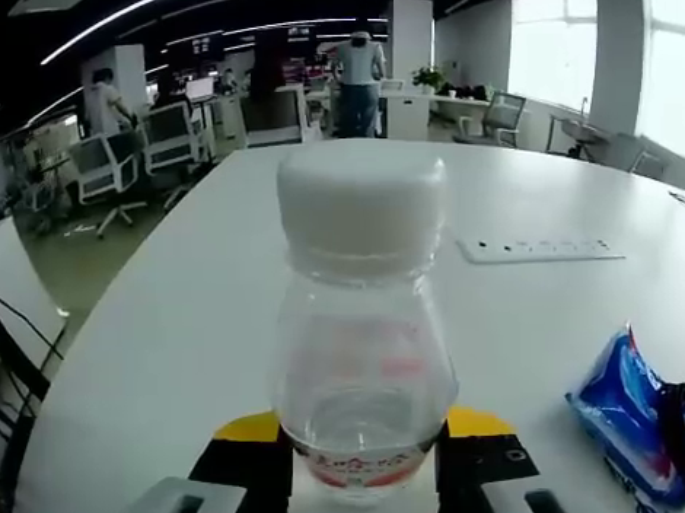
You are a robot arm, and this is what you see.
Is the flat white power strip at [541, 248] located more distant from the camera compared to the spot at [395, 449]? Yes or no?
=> Yes.
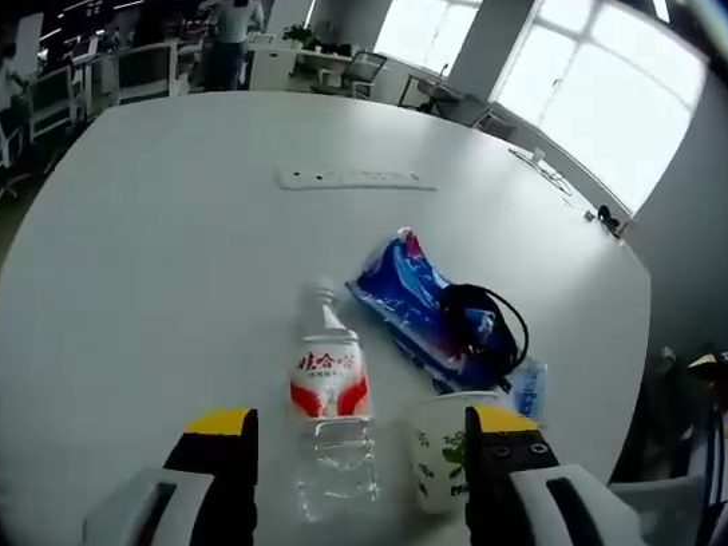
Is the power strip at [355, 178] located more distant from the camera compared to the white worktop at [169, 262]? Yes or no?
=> Yes.
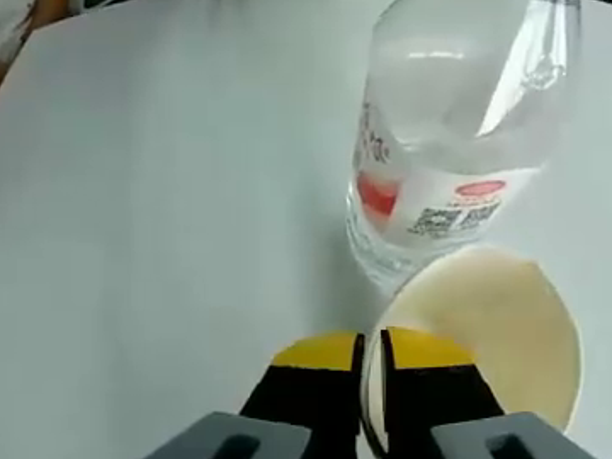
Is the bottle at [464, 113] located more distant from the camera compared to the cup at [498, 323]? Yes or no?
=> No.
